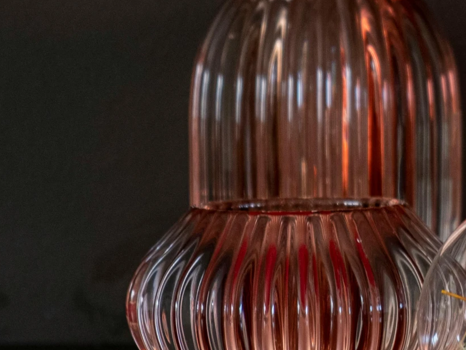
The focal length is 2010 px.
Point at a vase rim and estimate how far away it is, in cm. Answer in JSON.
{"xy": [300, 205], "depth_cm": 75.1}
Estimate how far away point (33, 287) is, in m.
0.89
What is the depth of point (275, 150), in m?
0.79
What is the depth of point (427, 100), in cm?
80.7
